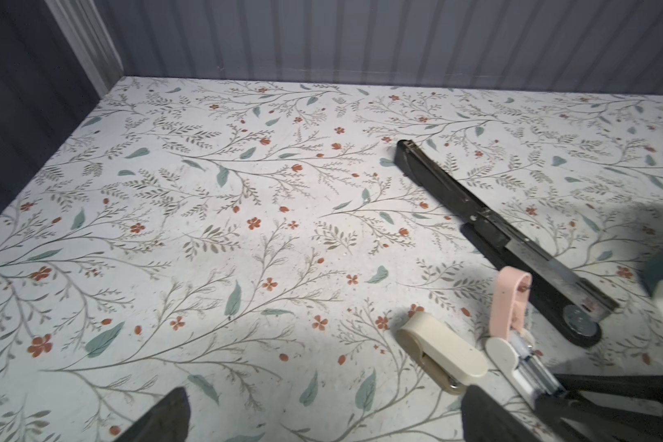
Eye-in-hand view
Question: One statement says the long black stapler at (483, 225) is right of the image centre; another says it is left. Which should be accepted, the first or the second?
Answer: the first

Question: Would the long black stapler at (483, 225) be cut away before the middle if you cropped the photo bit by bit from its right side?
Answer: yes

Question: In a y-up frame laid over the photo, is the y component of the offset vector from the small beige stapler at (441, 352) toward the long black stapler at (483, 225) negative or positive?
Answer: positive

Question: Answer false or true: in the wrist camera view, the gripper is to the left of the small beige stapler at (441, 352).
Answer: true

